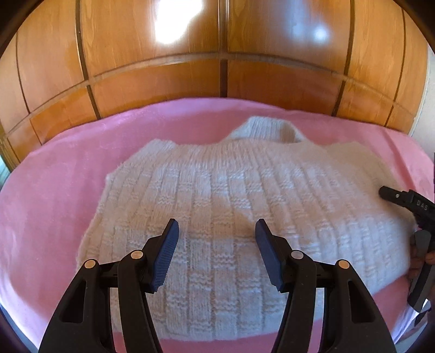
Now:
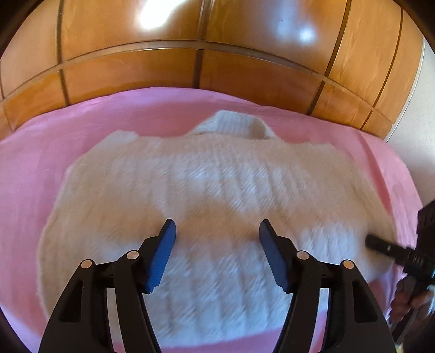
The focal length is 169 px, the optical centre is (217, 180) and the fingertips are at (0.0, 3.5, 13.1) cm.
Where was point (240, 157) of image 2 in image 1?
[277, 159]
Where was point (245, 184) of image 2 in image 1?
[284, 182]
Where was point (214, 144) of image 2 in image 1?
[252, 149]
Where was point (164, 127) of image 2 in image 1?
[200, 135]
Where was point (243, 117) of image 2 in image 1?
[273, 122]
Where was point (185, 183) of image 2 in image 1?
[225, 185]
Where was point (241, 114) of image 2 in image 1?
[271, 120]
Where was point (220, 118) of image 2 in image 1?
[252, 124]
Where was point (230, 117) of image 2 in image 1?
[261, 123]
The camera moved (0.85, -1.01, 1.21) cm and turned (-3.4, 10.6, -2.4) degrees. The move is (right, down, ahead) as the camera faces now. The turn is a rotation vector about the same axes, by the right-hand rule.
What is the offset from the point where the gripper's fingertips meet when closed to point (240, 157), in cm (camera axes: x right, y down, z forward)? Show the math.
Match in image 1: (277, 159)
Lens distortion: small
With the camera's turn undone = (277, 159) rotated by (3.4, -10.6, 2.4) degrees = (245, 152)
Shift in x = 245 - 240 = 5 px, too small to triangulate
Estimated depth ≈ 18.7 cm
Right of the camera = (x - centre x) · depth / focal length = (240 - 217) · 18.7 / 169 = 2.5 cm
Down from the camera = (y - centre y) · depth / focal length = (157 - 180) · 18.7 / 169 = -2.5 cm
From the fingertips = (right, down, depth) - fingertips = (2.5, -2.5, 18.7) - (0.0, 3.5, 13.1) = (2.5, -6.0, 5.6) cm
Would the fingertips close on that exact spot? no
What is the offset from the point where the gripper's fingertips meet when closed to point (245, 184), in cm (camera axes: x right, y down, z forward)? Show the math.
Match in image 1: (284, 182)
Lens distortion: small
With the camera's turn undone = (284, 182) rotated by (3.4, -10.6, 2.4) degrees = (250, 174)
Shift in y = 174 - 184 = -10 px
Pixels from centre = 174 - 180 = -6 px
Depth = (focal length · move down - pixels from centre · move ahead) / shift = (169 · (-1.01) - (-6) · 1.21) / (-10) = (-170.69 - (-7.26)) / (-10) = -163.43 / (-10) = 16.3 cm
Right of the camera = (x - centre x) · depth / focal length = (245 - 217) · 16.3 / 169 = 2.7 cm
Down from the camera = (y - centre y) · depth / focal length = (184 - 180) · 16.3 / 169 = 0.4 cm
From the fingertips = (right, down, depth) - fingertips = (2.7, 0.4, 16.3) - (0.0, 3.5, 13.1) = (2.7, -3.1, 3.2) cm
Would the fingertips close on that exact spot? no
